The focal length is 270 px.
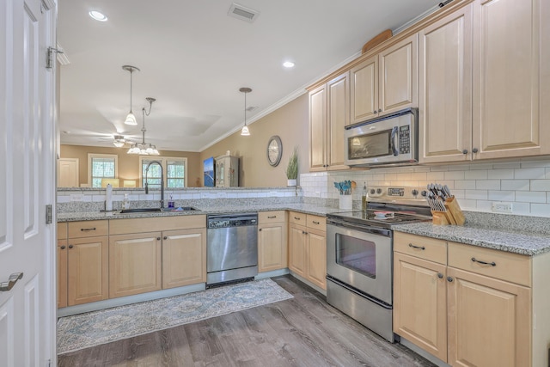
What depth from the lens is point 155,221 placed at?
2721 millimetres

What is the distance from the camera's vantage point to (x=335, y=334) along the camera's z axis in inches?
84.9

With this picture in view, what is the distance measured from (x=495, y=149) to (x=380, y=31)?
1582mm

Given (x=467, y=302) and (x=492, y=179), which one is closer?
(x=467, y=302)

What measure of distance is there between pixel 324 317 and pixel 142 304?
1.77 metres

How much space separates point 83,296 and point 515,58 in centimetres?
370

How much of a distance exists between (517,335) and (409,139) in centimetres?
138

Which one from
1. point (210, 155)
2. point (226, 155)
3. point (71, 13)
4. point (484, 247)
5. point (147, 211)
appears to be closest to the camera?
point (484, 247)

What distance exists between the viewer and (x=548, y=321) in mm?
1394

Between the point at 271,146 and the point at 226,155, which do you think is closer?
the point at 271,146

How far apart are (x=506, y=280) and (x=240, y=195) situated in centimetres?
288

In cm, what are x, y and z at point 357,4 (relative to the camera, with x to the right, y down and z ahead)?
(67, -147, 222)

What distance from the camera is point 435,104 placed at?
2.02 metres

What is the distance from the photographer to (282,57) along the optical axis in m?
3.08

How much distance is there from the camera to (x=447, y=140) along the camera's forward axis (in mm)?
1945

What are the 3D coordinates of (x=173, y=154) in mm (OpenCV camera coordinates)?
(-3899, -1119, 10375)

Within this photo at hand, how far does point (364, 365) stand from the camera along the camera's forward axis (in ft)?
5.89

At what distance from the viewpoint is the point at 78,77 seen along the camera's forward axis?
11.9 feet

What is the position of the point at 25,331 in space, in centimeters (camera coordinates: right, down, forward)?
(-104, 62, 113)

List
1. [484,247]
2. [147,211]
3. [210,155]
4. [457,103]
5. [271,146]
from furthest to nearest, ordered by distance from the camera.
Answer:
[210,155]
[271,146]
[147,211]
[457,103]
[484,247]

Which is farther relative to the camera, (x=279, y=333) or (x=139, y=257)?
(x=139, y=257)

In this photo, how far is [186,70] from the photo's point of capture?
3404 millimetres

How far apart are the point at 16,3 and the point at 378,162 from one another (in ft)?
7.93
